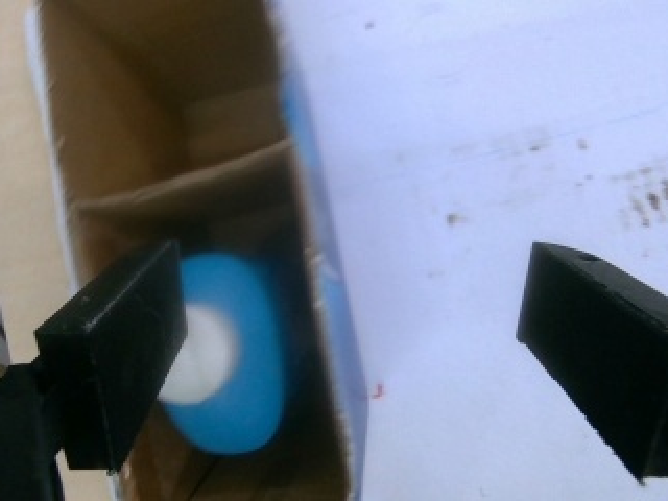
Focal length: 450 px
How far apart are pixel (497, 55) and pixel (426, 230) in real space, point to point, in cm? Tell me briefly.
Just about 13.5 cm.
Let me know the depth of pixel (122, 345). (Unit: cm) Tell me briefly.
I'd say 7.5 cm.
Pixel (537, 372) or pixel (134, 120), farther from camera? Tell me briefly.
Pixel (537, 372) sits farther back.
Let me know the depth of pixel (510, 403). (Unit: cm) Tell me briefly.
Approximately 32.7 cm.
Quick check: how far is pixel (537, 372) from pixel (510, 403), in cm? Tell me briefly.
It comes to 2.9 cm.
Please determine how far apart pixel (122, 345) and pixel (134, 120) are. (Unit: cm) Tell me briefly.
About 21.3 cm.
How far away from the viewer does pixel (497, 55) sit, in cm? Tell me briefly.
32.9 cm or so.
